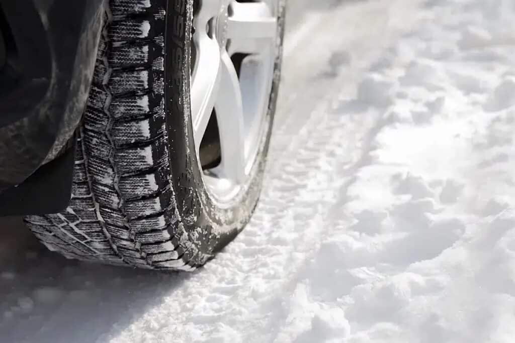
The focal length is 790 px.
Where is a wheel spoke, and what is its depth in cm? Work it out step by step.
Pixel: (231, 122)
Edge pixels: (227, 53), (234, 181)
Apparent span = √((234 - 227)² + (181 - 53)²) = 128 px
True span ≈ 14.8 cm
Depth = focal length × true span / apparent span = 790 × 14.8 / 128 = 91.3 cm
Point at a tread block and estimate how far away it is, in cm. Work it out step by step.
Pixel: (137, 130)
Edge pixels: (111, 135), (165, 124)
Apparent span = √((165 - 111)² + (135 - 124)²) = 55 px
True span ≈ 4.8 cm
Depth = focal length × true span / apparent span = 790 × 4.8 / 55 = 68.9 cm
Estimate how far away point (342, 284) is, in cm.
79.1
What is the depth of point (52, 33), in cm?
59.3
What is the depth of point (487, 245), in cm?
77.5
